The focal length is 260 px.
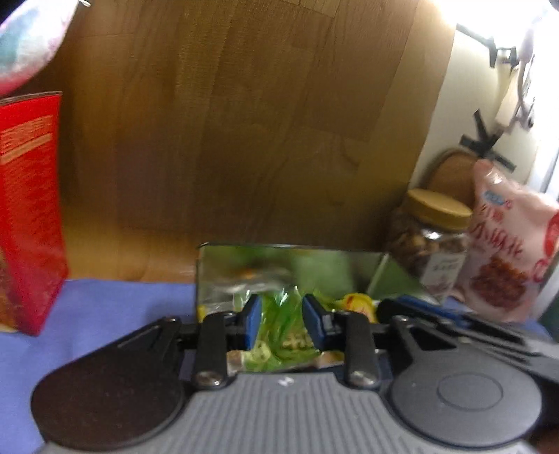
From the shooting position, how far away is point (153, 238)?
0.264 m

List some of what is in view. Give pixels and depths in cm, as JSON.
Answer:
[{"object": "blue-clothed table", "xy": [104, 304], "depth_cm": 19.9}]

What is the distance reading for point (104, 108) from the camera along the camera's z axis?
17.3 centimetres

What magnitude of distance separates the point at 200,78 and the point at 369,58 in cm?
16.8

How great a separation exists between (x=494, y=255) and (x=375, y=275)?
0.220 meters

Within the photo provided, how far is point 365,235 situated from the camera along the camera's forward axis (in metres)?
0.350

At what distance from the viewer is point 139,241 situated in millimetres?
260

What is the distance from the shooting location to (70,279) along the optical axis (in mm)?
207

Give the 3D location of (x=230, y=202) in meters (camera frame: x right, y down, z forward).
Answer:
(-0.059, -0.040, 0.270)

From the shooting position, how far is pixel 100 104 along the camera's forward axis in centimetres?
17.0

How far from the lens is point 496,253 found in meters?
0.302

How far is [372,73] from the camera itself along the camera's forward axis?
219mm

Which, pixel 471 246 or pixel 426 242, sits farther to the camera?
pixel 471 246

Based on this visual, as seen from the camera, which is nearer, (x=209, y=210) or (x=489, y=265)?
(x=209, y=210)

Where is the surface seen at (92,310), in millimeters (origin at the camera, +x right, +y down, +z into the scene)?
(-181, 66, 187)

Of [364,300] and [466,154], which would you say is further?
[466,154]

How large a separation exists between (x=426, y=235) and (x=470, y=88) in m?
0.244

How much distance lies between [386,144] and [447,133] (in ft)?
0.372
